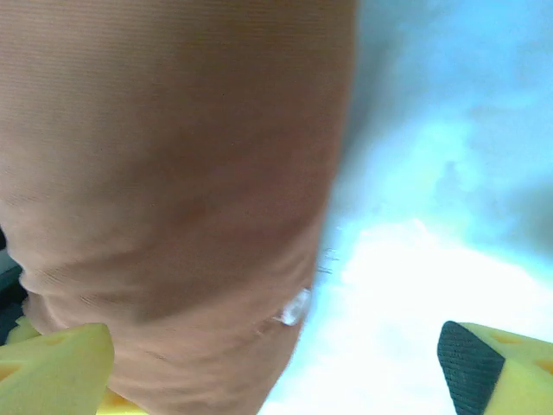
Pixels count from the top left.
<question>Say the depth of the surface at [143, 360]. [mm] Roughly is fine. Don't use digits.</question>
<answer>one hundred seventeen millimetres</answer>
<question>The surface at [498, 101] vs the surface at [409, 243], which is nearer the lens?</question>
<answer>the surface at [498, 101]</answer>
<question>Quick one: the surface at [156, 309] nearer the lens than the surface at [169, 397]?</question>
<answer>yes</answer>
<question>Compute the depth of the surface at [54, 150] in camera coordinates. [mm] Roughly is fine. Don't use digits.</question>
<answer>eighty-two millimetres</answer>
